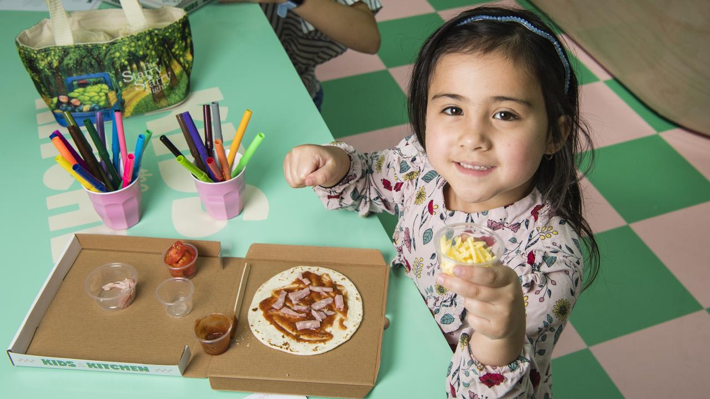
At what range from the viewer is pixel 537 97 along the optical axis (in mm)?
980

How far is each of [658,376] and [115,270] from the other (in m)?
1.69

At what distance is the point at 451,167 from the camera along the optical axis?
3.34 feet

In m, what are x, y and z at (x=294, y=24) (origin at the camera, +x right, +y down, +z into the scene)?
(-0.20, -0.57, 1.96)

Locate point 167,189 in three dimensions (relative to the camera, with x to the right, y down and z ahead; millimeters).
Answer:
(-399, -21, 1292)

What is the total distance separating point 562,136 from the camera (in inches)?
41.1

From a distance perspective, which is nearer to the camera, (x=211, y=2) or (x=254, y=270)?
(x=254, y=270)

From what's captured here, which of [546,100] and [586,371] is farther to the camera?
[586,371]

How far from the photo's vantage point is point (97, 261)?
1111mm

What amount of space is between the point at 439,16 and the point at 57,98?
2.53 meters

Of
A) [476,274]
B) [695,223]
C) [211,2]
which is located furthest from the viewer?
[695,223]

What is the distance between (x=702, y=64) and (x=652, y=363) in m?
1.43

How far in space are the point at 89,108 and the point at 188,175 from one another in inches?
11.4

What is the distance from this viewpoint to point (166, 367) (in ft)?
3.10

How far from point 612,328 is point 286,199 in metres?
1.35

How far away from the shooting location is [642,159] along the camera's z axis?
2680mm

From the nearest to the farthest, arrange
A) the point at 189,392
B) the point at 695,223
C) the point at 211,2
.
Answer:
the point at 189,392 < the point at 211,2 < the point at 695,223

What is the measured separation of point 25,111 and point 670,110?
8.77ft

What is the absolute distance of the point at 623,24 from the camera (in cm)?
300

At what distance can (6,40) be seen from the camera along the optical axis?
1.67m

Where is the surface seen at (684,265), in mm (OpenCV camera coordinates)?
(1222, 246, 2252)

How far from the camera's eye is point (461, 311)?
1.10 meters

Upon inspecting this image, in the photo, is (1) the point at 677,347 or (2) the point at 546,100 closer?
(2) the point at 546,100
